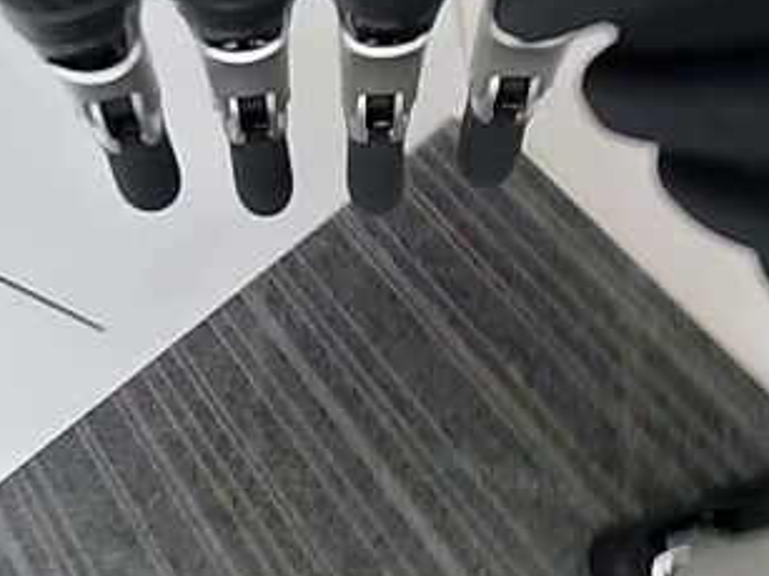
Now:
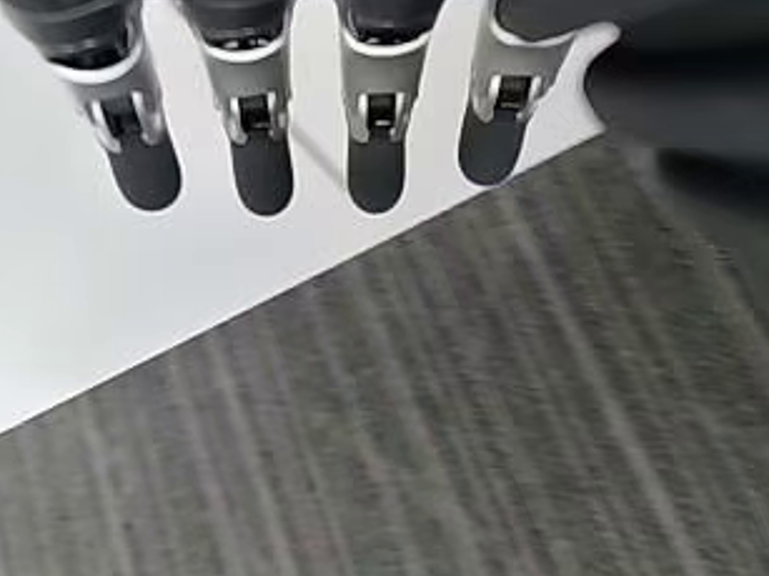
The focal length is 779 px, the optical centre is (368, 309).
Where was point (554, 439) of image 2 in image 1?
[339, 520]
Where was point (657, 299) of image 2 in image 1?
[403, 365]
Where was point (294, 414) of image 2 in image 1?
[84, 561]
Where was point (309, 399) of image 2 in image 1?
[97, 541]
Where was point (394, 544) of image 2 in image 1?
out of view
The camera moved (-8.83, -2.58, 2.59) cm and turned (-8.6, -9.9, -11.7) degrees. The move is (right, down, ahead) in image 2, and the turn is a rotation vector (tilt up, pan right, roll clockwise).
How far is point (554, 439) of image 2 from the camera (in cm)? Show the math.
In image 1: (339, 520)
Lens distortion: small
Without the rotation = (339, 520) rotated by (8.6, 9.9, 11.7) degrees = (443, 403)
Disparity in x = 443 - 554 = -111 px
Pixels from centre = 443 - 368 = 75 px
Depth = (focal length * move right - pixels from centre * move ahead) / disparity = (779 * (-8.83) - 75 * 2.59) / (-111) = (-6878.57 - 194.25) / (-111) = -7072.82 / (-111) = 63.7 cm
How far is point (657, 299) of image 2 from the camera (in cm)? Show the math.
In image 1: (403, 365)
Lens distortion: small
Without the rotation = (403, 365) rotated by (8.6, 9.9, 11.7) degrees = (539, 268)
Disparity in x = 539 - 657 = -118 px
Pixels from centre = 539 - 368 = 171 px
Depth = (focal length * move right - pixels from centre * move ahead) / disparity = (779 * (-8.83) - 171 * 2.59) / (-118) = (-6878.57 - 442.89) / (-118) = -7321.46 / (-118) = 62.0 cm
